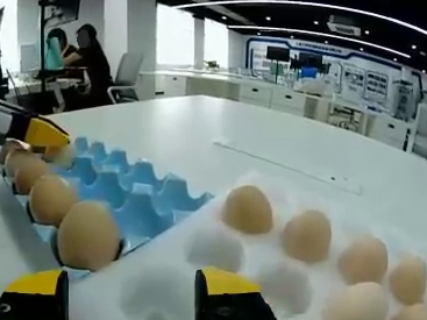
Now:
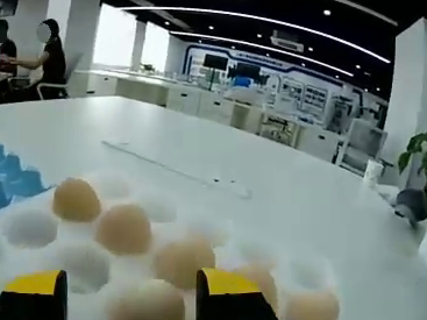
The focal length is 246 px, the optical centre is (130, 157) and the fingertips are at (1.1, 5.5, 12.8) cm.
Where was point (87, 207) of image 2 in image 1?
[265, 217]
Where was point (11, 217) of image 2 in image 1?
[187, 238]
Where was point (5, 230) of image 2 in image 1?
[187, 257]
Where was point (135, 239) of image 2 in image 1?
[323, 247]
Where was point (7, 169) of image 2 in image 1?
[142, 179]
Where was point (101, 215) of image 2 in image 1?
[280, 225]
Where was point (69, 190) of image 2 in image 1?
[244, 201]
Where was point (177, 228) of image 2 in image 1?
[339, 231]
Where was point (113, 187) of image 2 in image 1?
[274, 193]
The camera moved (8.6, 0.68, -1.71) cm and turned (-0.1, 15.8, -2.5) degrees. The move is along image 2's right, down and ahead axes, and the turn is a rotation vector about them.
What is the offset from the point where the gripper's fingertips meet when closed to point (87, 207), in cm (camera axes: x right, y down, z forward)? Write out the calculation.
Match in image 1: (265, 217)
Lens distortion: too large to triangulate
Depth by eye ≈ 19.6 cm
Right of the camera = (x - centre x) × depth / focal length = (87 - 130) × 19.6 / 246 = -3.4 cm
Down from the camera = (y - centre y) × depth / focal length = (207 - 157) × 19.6 / 246 = 4.0 cm
Offset = (right, down, depth) - fingertips = (-3.4, 4.0, 19.6) - (1.1, 5.5, 12.8) = (-4.5, -1.5, 6.8) cm
Between the fingers? no
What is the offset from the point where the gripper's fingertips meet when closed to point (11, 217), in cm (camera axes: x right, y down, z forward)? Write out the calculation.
Match in image 1: (187, 238)
Lens distortion: too large to triangulate
Depth by eye ≈ 17.7 cm
Right of the camera ≈ -9.6 cm
Down from the camera ≈ 4.8 cm
Offset = (right, down, depth) - fingertips = (-9.6, 4.8, 17.7) - (1.1, 5.5, 12.8) = (-10.7, -0.7, 4.9) cm
Between the fingers? no
